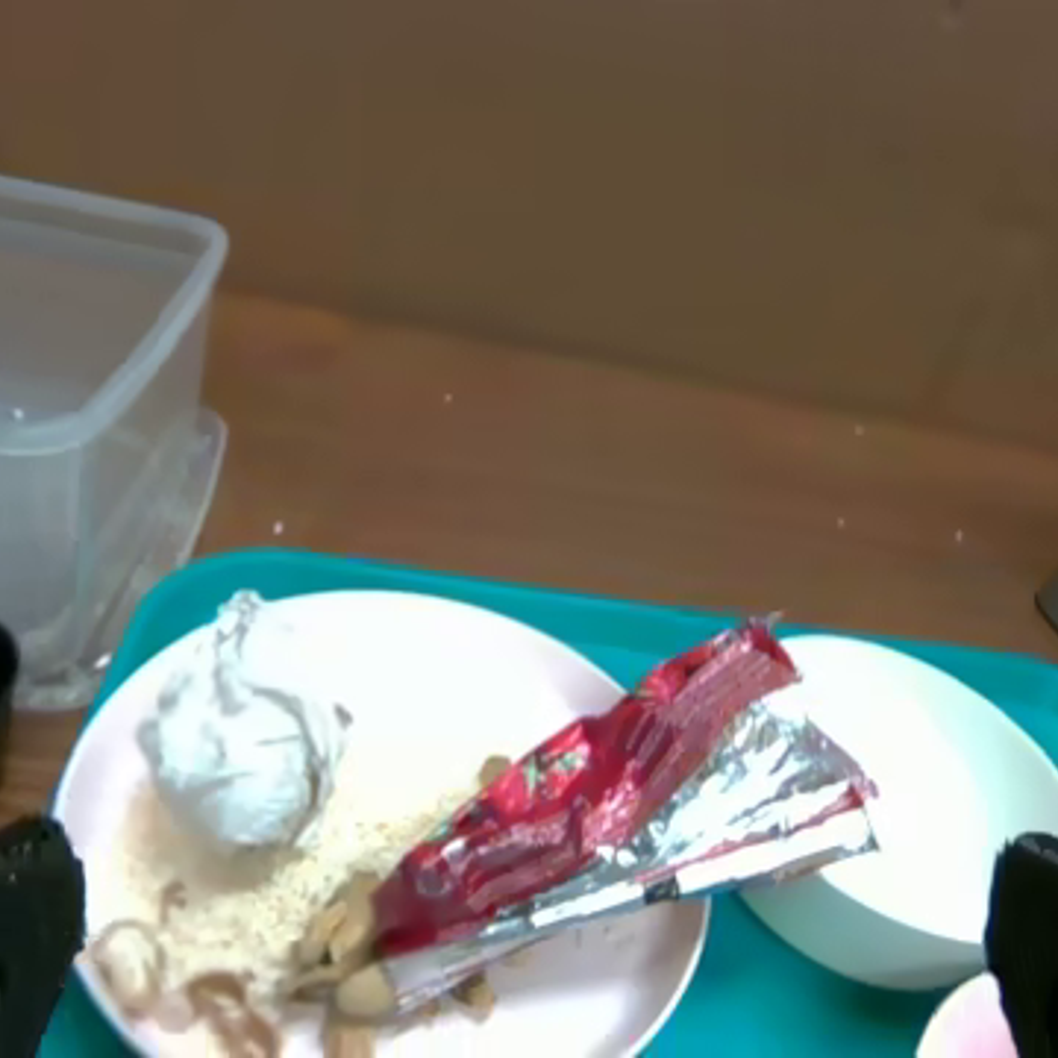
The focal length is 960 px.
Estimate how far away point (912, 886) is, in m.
0.312
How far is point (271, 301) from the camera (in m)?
0.586
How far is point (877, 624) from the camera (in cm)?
44.9
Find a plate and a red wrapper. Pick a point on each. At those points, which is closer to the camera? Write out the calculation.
Plate: at (433, 659), depth ≈ 34.2 cm
Red wrapper: at (571, 803), depth ≈ 23.9 cm
Compare the depths: 23.9 < 34.2
Closer: red wrapper
